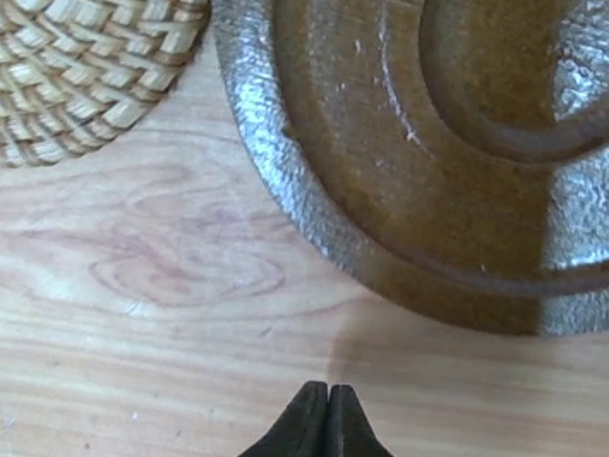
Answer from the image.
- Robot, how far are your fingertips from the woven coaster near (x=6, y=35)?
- About 9.8 cm
